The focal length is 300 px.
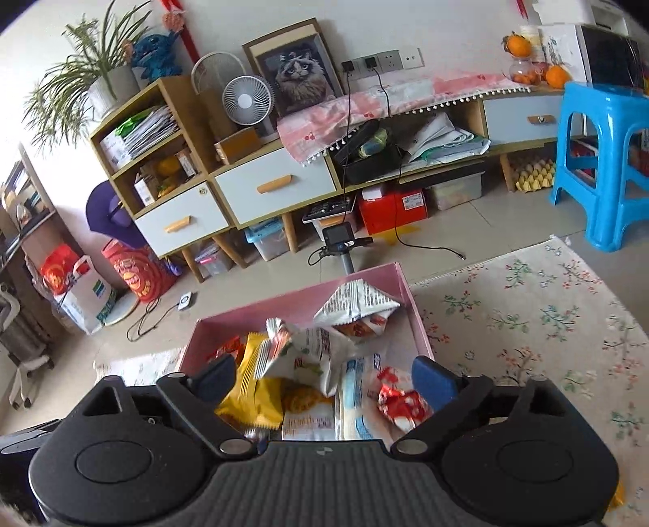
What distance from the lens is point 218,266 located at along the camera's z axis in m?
1.21

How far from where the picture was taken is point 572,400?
17.2 cm

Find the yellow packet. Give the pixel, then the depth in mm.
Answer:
(251,388), 245 mm

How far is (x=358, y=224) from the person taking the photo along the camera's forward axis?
1.07 metres

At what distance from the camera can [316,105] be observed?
90.6 centimetres

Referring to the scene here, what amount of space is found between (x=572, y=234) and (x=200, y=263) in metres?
1.40

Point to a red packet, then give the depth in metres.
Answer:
(401,401), 0.205 metres

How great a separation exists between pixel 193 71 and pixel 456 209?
111.0cm

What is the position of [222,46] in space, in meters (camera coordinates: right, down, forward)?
(-0.394, -0.918, 0.830)

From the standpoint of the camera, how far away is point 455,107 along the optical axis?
0.87 meters

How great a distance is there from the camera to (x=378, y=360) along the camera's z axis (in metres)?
0.26

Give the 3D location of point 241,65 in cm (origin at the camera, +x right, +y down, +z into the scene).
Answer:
(-30.9, -81.5, 85.5)

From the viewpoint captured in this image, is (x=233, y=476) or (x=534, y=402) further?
(x=534, y=402)

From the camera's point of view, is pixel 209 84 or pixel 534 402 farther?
pixel 209 84

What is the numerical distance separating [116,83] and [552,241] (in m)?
1.31

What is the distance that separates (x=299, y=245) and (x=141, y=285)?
0.79m

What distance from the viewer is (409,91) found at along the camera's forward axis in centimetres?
78.6

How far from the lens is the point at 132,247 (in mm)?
1116

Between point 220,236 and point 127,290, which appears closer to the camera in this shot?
point 220,236
